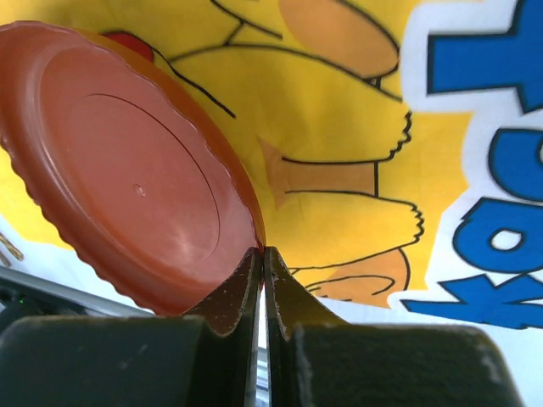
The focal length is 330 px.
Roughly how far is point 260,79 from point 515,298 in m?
0.17

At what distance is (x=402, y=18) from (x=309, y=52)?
0.113 feet

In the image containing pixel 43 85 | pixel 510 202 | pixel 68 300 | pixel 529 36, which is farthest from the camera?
pixel 68 300

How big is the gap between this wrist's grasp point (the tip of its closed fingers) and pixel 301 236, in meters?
0.05

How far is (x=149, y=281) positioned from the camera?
0.22m

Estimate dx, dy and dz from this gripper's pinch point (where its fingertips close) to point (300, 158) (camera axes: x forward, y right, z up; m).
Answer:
(0.011, 0.018, 0.043)

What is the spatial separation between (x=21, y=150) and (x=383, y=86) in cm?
19.8

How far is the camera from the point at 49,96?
165 millimetres

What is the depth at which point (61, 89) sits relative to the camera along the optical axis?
0.16m

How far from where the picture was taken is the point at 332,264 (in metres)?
0.20

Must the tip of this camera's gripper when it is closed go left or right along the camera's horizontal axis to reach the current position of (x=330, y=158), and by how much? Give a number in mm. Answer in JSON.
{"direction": "right", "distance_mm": 31}

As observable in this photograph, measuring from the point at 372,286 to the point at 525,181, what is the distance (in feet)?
0.34

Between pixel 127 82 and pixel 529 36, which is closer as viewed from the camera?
pixel 529 36

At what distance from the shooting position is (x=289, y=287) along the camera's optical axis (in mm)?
95

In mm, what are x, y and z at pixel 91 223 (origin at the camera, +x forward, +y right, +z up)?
(217, -119, -11)

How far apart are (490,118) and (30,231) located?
40.1 cm

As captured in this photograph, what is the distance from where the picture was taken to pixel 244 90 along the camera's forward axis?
0.484 ft

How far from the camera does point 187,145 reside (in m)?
0.15

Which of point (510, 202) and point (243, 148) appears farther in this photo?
point (243, 148)

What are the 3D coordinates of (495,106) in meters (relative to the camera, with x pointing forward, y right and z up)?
(0.116, 0.079, 0.035)

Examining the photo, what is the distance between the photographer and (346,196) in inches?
6.50

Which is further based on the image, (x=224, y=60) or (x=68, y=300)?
(x=68, y=300)

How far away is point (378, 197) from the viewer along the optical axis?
0.16 m

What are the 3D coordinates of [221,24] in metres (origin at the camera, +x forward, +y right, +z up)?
(0.132, -0.020, 0.073)

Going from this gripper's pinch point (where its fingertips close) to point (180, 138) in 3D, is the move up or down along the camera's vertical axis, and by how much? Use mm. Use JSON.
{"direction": "up", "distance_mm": 50}

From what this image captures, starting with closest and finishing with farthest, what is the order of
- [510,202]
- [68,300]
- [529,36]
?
[529,36]
[510,202]
[68,300]

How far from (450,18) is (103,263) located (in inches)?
8.93
